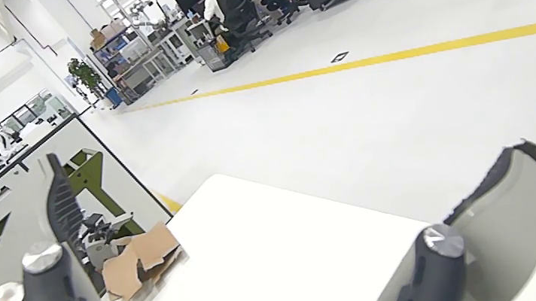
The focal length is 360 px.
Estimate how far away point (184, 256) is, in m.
0.629
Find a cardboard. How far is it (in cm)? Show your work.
Position in the image: (146, 256)
Opposite edges: (104, 282), (174, 237)
Size in the image = √((174 − 104)² + (282 − 237)²) = 83 px
True size ≈ 14.9 cm
Depth = focal length × true size / size in the image = 360 × 14.9 / 83 = 64.6 cm
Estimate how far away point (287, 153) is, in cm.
187.3
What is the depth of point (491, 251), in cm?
7.8
